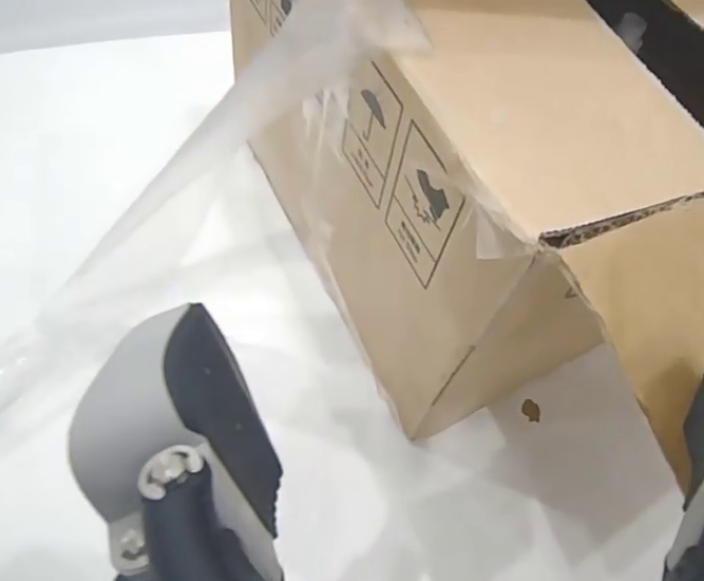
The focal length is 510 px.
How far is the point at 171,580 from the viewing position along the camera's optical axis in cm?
7.5

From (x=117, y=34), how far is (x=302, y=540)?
149.2 centimetres

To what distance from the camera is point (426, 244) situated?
0.562ft

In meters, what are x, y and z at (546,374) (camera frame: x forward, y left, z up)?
(0.281, -0.113, -0.049)

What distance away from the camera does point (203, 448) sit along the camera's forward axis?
91mm

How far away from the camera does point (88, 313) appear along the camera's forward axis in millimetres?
278

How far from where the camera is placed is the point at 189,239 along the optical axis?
1.013 ft

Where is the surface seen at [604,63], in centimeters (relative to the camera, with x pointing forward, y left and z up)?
(17.5, -9.2, 8.5)

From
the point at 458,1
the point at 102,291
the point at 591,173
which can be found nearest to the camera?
the point at 591,173

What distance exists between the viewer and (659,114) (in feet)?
0.539

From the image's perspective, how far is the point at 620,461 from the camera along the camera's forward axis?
258 millimetres

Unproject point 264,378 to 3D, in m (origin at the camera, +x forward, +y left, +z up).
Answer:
(0.269, 0.044, -0.045)

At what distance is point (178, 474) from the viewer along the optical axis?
8.6 centimetres

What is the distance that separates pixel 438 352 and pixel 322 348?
4.05 inches

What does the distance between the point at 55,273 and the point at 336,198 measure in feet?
0.509

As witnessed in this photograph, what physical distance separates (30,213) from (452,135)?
0.255 meters

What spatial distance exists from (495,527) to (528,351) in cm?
9.6

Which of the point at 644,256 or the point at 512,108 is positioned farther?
the point at 512,108

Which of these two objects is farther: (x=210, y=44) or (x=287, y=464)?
(x=210, y=44)

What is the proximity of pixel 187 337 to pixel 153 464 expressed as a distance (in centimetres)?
2.6

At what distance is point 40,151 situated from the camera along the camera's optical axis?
0.327 meters

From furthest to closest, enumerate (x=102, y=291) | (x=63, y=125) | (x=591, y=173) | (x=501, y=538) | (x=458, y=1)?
(x=63, y=125) → (x=102, y=291) → (x=501, y=538) → (x=458, y=1) → (x=591, y=173)

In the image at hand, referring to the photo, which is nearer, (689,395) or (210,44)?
(689,395)
